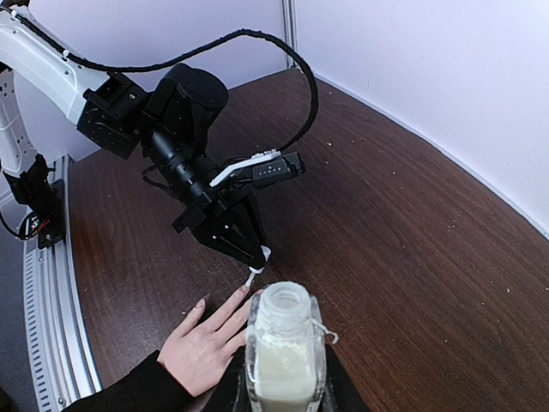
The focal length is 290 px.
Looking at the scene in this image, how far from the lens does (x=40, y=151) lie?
0.59 m

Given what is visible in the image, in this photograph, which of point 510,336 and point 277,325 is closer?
point 277,325

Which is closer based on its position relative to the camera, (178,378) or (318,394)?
(318,394)

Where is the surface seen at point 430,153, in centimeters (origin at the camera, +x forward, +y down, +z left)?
(52.1, -10.1, -30.2)

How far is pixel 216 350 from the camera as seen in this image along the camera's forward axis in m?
0.29

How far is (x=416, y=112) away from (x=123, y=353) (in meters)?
0.69

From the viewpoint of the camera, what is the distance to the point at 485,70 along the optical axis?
381 millimetres

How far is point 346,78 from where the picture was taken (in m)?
0.70

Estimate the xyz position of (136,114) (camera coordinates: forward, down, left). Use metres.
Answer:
(0.287, -0.099, 0.157)

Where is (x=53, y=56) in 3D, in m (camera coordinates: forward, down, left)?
(0.224, -0.163, 0.247)

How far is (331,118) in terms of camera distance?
61.4 centimetres

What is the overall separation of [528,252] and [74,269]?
76.7 cm

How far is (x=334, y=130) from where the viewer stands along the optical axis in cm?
58.5

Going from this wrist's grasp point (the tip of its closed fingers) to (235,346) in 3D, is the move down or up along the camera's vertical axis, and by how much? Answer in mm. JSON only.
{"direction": "down", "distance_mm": 109}

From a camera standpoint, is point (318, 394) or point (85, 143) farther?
point (85, 143)

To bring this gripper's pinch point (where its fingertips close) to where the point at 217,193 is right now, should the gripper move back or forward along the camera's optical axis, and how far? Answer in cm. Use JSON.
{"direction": "forward", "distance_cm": 19.7}

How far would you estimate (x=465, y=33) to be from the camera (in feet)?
1.23

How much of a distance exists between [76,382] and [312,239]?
0.41m

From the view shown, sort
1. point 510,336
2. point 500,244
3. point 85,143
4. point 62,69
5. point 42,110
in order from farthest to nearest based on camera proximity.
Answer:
1. point 85,143
2. point 42,110
3. point 500,244
4. point 510,336
5. point 62,69

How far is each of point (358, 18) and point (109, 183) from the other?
2.175ft

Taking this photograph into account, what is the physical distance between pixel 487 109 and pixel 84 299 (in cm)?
75.6

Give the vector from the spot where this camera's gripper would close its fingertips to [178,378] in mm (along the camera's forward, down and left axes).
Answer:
(176, 136, 111)

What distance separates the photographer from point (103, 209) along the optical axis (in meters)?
0.49

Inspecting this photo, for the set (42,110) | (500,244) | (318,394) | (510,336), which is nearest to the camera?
(318,394)

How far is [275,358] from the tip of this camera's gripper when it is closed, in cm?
2.9

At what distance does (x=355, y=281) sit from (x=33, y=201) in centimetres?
59.5

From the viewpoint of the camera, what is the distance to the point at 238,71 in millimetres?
782
